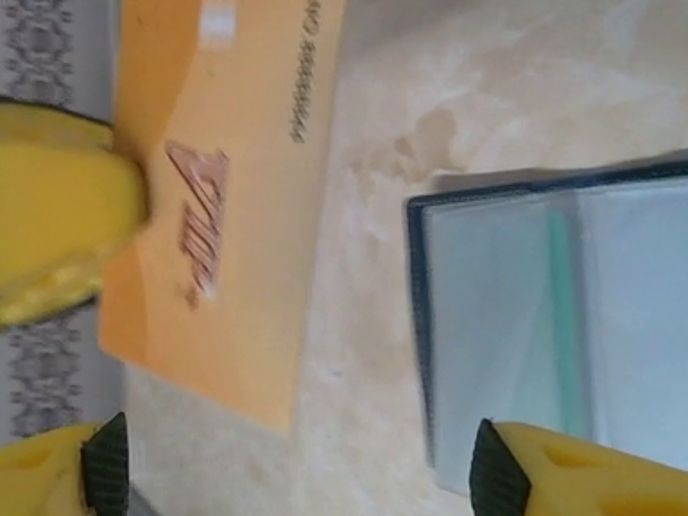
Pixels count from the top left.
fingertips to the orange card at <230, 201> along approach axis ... 54 millimetres
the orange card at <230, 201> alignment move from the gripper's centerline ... 13 millimetres to the left; 11 millimetres up
